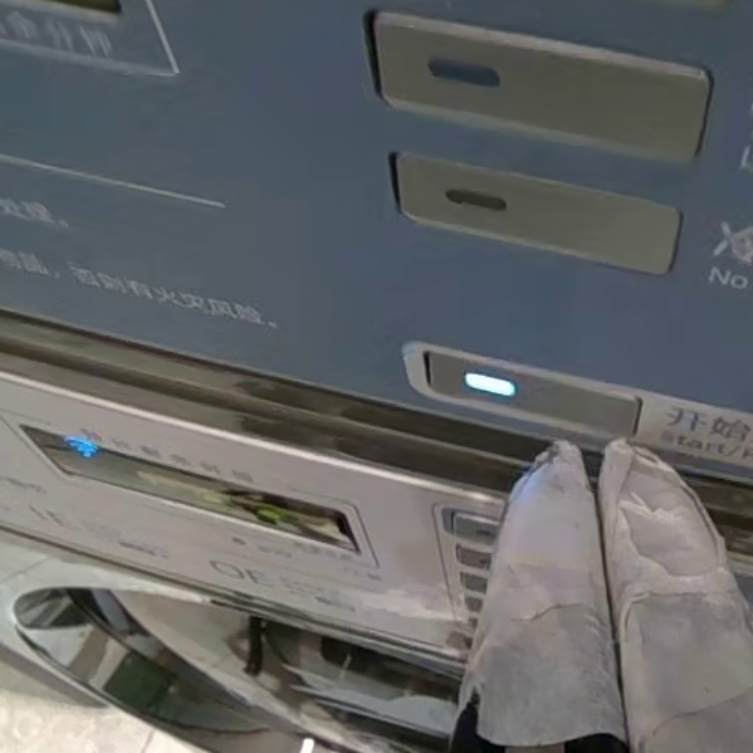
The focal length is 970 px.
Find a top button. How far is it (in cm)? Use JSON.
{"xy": [565, 91], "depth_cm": 8.1}
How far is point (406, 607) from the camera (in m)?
0.224
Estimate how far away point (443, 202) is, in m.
0.094
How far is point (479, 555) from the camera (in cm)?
18.0
